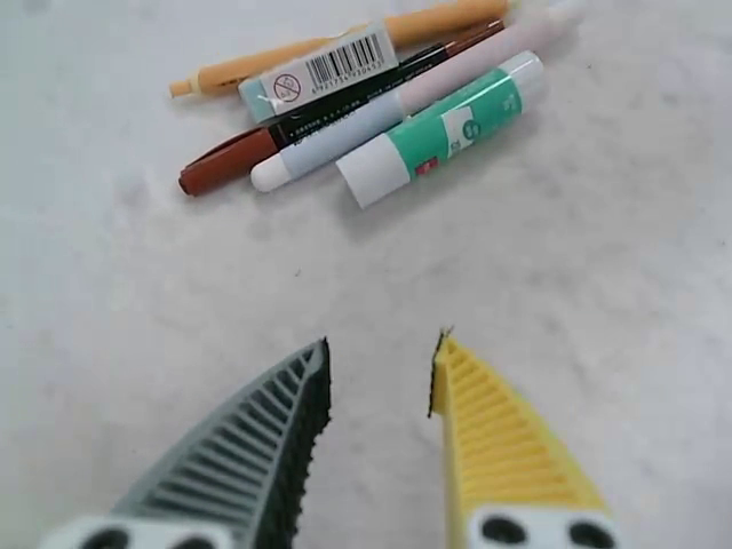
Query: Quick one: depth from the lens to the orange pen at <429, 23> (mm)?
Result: 214 millimeters
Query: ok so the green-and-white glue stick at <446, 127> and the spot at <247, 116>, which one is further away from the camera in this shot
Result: the spot at <247, 116>
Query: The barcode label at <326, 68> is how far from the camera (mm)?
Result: 207 millimeters
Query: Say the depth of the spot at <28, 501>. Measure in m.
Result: 0.196 meters
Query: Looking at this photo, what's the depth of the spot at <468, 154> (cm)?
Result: 20.4 centimeters
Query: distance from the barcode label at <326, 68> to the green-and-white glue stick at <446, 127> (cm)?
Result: 5.6 centimeters
